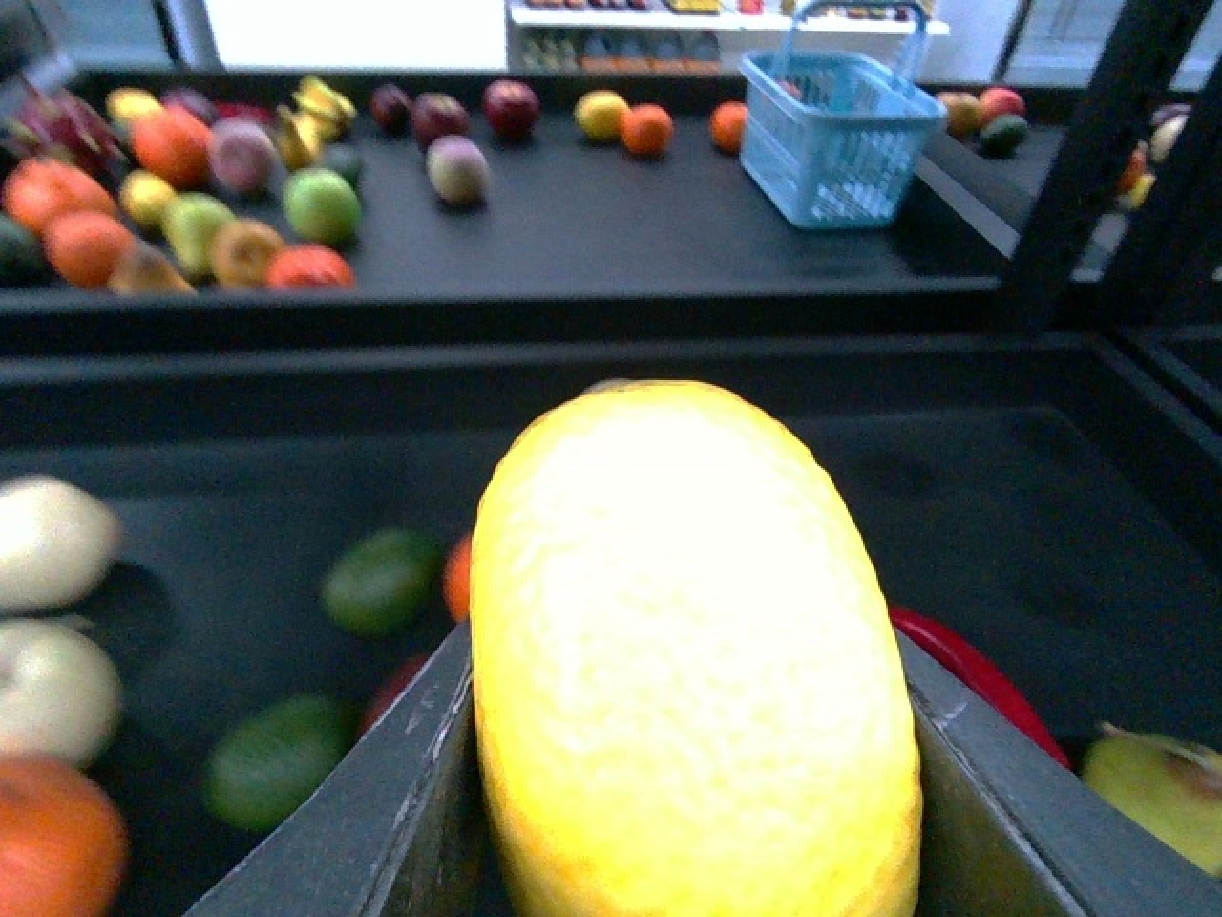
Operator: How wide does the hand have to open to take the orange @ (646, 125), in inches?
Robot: Maybe 3.3 inches.
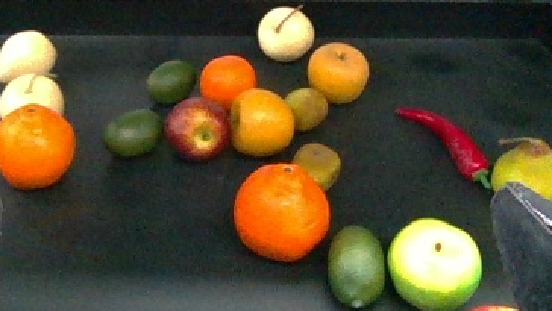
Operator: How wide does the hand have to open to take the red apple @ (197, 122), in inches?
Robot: Maybe 3.2 inches.
